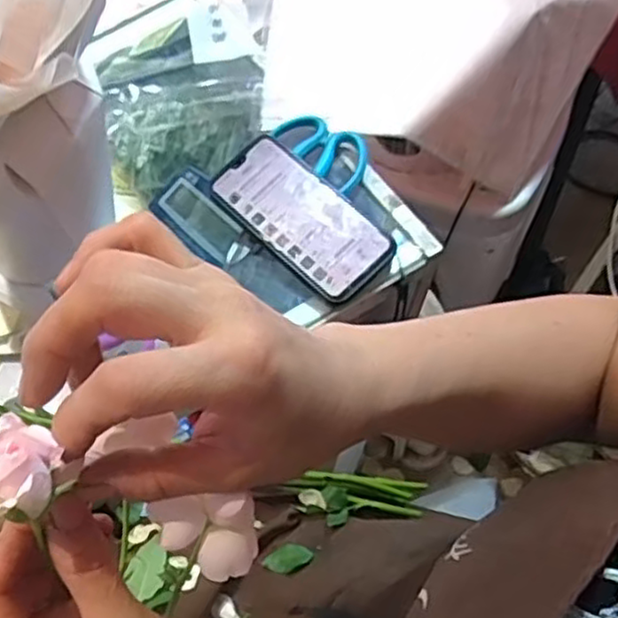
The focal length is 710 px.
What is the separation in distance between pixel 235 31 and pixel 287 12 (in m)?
0.181

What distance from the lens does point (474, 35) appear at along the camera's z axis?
2.925 feet

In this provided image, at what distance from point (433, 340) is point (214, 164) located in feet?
1.736

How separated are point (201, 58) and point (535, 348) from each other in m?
0.534

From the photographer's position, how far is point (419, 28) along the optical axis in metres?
0.908

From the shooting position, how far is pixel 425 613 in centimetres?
30.8

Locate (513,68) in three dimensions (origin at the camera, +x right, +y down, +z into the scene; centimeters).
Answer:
(20.4, -24.0, 86.2)

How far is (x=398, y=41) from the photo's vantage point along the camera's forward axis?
3.051 ft

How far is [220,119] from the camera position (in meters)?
0.763

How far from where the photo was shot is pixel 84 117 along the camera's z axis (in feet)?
1.723

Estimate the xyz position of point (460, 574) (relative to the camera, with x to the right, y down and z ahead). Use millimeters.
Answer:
(67, 119, 313)

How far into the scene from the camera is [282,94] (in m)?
1.025

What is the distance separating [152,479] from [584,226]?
1910 millimetres

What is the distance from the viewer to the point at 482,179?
0.904 metres

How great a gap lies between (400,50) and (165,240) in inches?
29.57

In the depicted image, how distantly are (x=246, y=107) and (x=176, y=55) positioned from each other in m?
0.098

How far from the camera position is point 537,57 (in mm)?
871

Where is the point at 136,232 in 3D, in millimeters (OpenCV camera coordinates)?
(-60, -25, 246)
